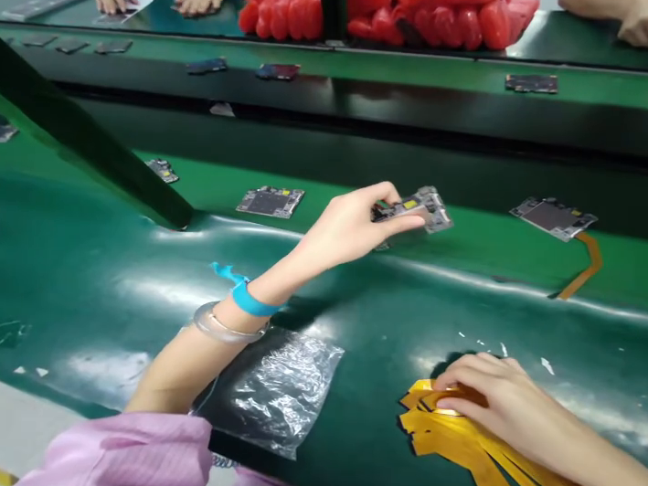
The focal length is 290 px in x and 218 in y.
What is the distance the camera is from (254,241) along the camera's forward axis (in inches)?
16.73

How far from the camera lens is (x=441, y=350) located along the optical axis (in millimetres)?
296

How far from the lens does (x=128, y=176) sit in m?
0.35

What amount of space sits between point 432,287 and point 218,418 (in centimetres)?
31.3

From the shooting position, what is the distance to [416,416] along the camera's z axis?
259 mm

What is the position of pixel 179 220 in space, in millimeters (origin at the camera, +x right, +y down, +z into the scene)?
(-203, -40, 431)

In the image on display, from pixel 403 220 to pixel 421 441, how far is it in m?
0.29

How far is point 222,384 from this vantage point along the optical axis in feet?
1.04

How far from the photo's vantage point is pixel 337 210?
26.3 cm

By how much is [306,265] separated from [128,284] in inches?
12.33

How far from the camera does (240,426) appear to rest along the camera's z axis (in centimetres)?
28.1

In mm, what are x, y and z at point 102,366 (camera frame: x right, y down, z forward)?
(-272, 204, 351)

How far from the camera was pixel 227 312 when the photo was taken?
265 millimetres

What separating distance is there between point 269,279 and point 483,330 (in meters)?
0.25

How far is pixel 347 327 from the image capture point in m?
0.33

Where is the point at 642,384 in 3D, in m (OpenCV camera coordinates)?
(0.327, 0.192, 0.246)

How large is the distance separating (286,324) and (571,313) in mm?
332

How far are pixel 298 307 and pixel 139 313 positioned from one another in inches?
8.39
